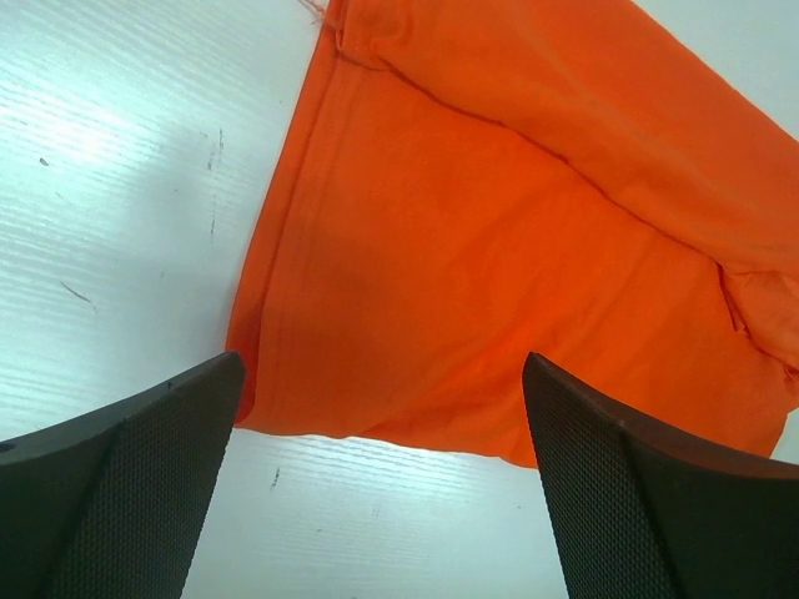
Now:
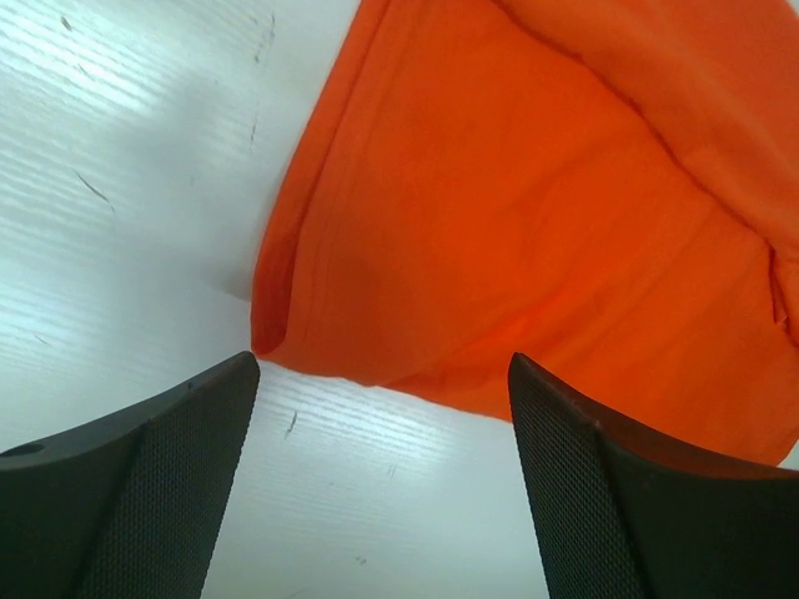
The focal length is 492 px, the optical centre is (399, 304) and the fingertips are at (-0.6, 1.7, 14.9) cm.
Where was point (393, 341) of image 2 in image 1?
[360, 394]
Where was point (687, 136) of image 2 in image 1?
[616, 177]
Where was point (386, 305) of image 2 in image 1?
[350, 361]
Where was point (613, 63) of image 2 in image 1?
[534, 125]
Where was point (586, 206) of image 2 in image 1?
[529, 249]
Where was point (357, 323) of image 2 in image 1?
[324, 382]
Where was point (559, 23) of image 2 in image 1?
[477, 98]
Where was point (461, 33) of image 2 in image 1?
[390, 116]
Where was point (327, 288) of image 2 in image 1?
[293, 354]
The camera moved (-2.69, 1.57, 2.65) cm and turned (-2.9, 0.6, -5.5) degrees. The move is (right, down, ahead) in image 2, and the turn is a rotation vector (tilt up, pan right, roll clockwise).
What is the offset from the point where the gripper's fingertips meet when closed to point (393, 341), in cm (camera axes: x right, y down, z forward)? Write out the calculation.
Match in image 1: (360, 394)
Lens distortion: small
Corrected for the turn = (360, 394) rotated by (2.9, -0.6, 5.5) degrees = (348, 364)
Shift in x = 348 − 393 = -45 px
Pixels from centre = 348 − 399 = -51 px
Depth = (focal length × move right − pixels from centre × move ahead) ÷ shift = (492 × (-2.69) − (-51) × 2.65) ÷ (-45) = (-1323.48 − (-135.15)) ÷ (-45) = -1188.33 ÷ (-45) = 26.4 cm
Right of the camera = (x − centre x) × depth ÷ focal length = (393 − 399) × 26.4 ÷ 492 = -0.3 cm
Down from the camera = (y − centre y) × depth ÷ focal length = (341 − 304) × 26.4 ÷ 492 = 2.0 cm
From the fingertips = (right, down, depth) − fingertips = (-0.3, 2.0, 26.4) − (-0.6, 1.7, 14.9) = (0.3, 0.3, 11.5) cm
Between the fingers? no
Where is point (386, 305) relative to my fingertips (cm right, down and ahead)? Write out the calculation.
Match in image 1: (350, 361)
Lens distortion: small
Corrected for the turn = (350, 361) rotated by (2.9, -0.6, 5.5) degrees = (341, 331)
Shift in x = 341 − 386 = -45 px
Pixels from centre = 341 − 399 = -58 px
Depth = (focal length × move right − pixels from centre × move ahead) ÷ shift = (492 × (-2.69) − (-58) × 2.65) ÷ (-45) = (-1323.48 − (-153.7)) ÷ (-45) = -1169.78 ÷ (-45) = 26.0 cm
Right of the camera = (x − centre x) × depth ÷ focal length = (386 − 399) × 26.0 ÷ 492 = -0.7 cm
Down from the camera = (y − centre y) × depth ÷ focal length = (305 − 304) × 26.0 ÷ 492 = 0.1 cm
From the fingertips = (right, down, depth) − fingertips = (-0.7, 0.1, 26.0) − (-0.6, 1.7, 14.9) = (-0.1, -1.6, 11.1) cm
Between the fingers? no
